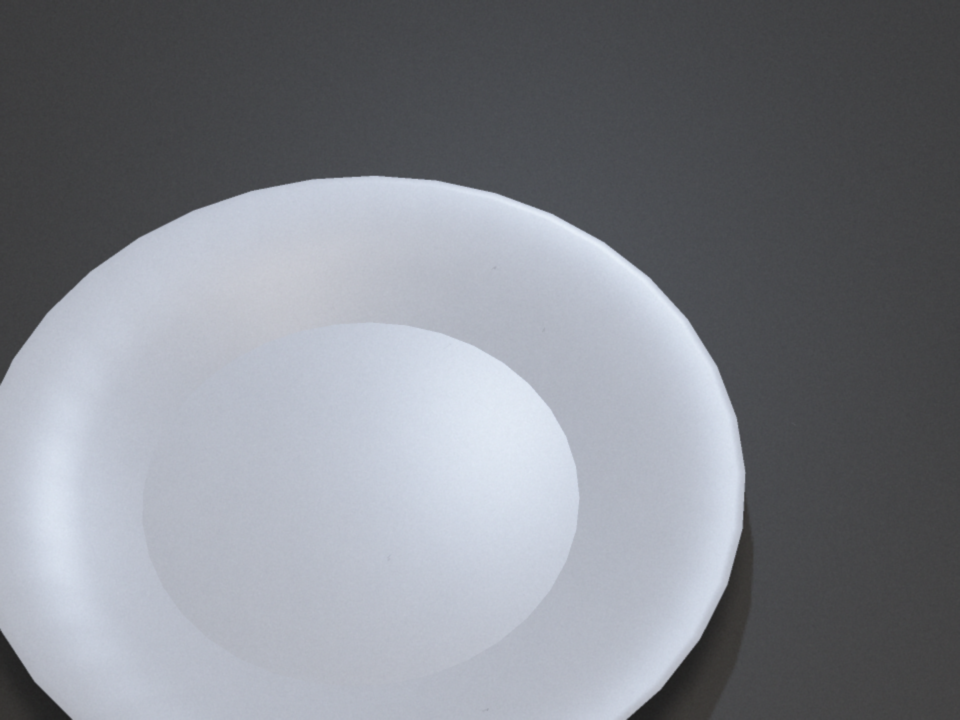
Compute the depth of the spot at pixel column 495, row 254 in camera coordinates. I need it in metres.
0.854
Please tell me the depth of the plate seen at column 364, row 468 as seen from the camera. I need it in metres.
0.815
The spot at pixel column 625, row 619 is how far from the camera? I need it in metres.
0.772
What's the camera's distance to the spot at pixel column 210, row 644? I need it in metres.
0.777
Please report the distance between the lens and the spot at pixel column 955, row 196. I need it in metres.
0.886
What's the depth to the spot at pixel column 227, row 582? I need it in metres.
0.791
